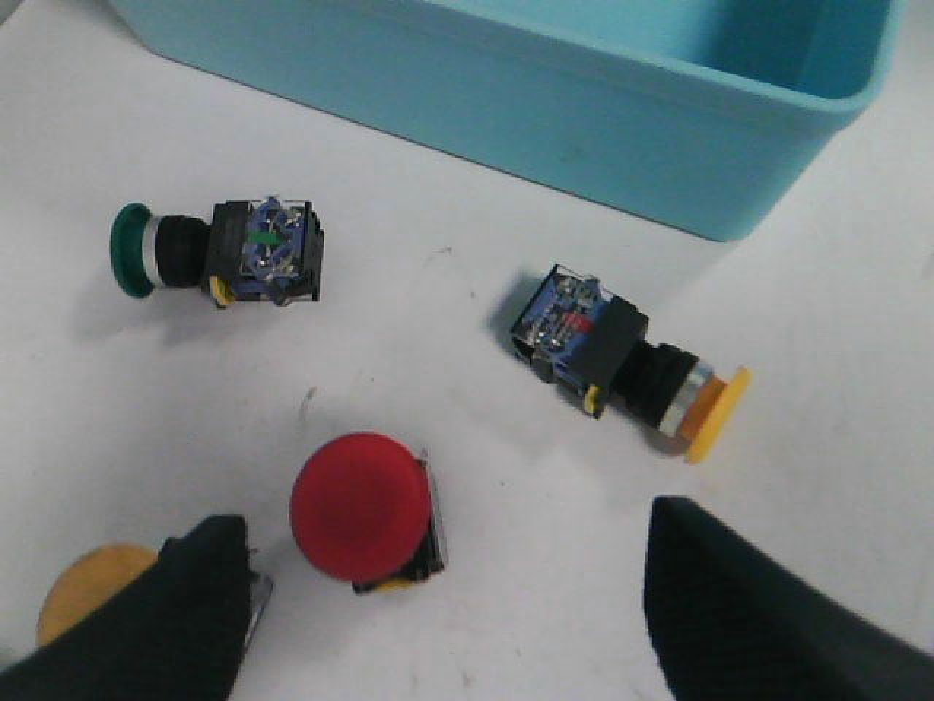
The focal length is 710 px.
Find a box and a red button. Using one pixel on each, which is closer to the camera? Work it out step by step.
Box: pixel (679, 113), depth ≈ 22.2 cm
Red button: pixel (361, 503), depth ≈ 20.2 cm
Compare the depths: 20.2 < 22.2
Closer: red button
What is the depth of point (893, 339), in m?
0.277
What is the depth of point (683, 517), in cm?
9.8
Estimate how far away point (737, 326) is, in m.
0.284
